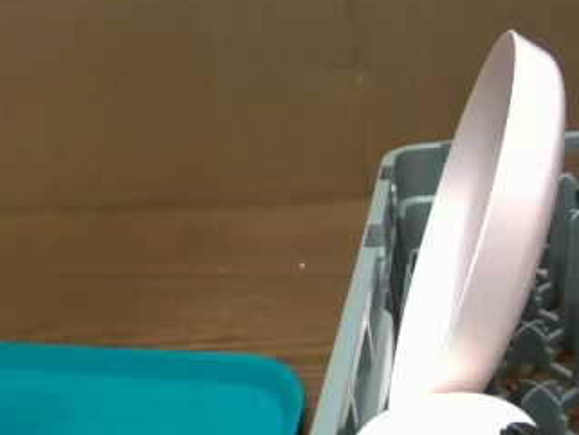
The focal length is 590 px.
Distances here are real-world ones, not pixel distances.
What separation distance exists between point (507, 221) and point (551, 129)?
1.39 inches

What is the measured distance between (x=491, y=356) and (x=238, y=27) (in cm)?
47.4

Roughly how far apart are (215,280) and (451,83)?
286mm

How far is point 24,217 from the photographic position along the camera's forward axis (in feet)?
2.468

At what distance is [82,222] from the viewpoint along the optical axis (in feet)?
2.294

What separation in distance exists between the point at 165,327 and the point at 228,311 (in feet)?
0.174

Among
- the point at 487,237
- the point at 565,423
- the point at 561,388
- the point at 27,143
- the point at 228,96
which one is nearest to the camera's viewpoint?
the point at 487,237

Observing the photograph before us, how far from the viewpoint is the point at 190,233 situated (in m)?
0.624

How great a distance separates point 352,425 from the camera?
0.750 feet

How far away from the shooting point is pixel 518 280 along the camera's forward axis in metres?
0.195

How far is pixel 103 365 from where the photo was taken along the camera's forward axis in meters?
0.414

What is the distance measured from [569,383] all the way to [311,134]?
36.2 cm

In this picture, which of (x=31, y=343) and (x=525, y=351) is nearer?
(x=525, y=351)

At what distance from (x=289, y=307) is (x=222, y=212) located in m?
0.222

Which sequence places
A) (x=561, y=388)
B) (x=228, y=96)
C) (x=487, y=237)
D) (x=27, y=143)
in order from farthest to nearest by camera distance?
(x=27, y=143)
(x=228, y=96)
(x=561, y=388)
(x=487, y=237)

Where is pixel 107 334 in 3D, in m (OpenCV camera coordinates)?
(-0.151, 0.097, 0.467)

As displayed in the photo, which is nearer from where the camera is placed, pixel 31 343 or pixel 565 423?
pixel 565 423

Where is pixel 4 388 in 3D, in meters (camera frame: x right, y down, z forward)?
(-0.214, 0.129, 0.411)

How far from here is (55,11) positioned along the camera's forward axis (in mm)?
635

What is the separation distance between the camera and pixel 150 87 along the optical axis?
64.6cm

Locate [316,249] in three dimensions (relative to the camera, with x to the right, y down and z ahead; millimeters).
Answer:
(23, 30, 551)

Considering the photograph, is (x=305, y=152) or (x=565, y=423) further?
(x=305, y=152)

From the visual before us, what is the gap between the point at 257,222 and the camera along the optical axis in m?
0.625
